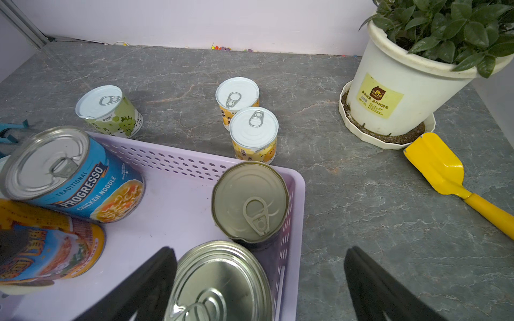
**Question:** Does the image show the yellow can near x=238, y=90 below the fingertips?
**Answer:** no

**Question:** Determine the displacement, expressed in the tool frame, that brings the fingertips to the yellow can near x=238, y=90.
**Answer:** left 3.7 cm, then up 4.3 cm, then forward 26.4 cm

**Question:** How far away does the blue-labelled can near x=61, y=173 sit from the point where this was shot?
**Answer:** about 18.5 cm

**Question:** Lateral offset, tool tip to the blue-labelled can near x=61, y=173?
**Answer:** left 20.4 cm

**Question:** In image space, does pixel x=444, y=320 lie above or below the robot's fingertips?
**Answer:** below

